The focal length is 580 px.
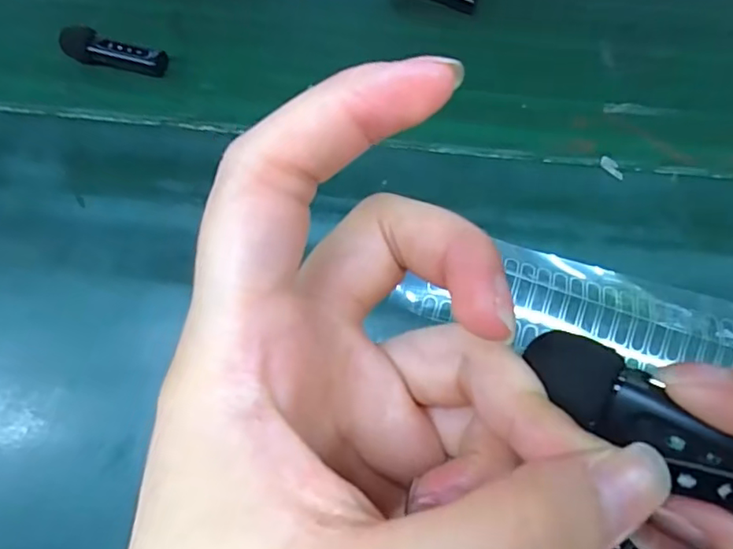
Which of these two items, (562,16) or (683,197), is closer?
(683,197)

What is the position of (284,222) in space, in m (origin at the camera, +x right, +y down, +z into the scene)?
(-0.013, -0.009, 0.099)

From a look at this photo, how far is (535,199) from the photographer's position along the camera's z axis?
327mm

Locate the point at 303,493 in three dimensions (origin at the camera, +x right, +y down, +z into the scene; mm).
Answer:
(-9, 32, 88)

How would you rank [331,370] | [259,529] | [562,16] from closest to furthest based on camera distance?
[259,529]
[331,370]
[562,16]

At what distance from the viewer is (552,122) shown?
1.154ft

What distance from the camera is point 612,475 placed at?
87 millimetres

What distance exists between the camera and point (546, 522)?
7.8cm

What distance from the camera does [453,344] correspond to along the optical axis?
0.120 m

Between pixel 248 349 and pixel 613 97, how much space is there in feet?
1.117

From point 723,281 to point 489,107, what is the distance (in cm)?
17.1

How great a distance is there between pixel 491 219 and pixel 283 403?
249 mm

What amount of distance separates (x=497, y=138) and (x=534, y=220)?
0.204 ft

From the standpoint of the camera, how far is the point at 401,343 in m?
0.124

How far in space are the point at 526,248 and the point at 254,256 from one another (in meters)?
0.242

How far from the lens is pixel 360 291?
12.0 centimetres

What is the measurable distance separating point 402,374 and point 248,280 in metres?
0.042

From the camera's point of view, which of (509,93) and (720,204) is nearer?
(720,204)

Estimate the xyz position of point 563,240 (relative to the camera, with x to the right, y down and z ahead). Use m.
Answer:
(0.110, -0.019, 0.315)

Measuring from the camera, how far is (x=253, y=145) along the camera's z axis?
9.7 centimetres

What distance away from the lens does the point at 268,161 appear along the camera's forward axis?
0.316 feet

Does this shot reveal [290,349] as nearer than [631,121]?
Yes

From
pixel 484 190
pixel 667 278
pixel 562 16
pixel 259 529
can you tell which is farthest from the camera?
pixel 562 16
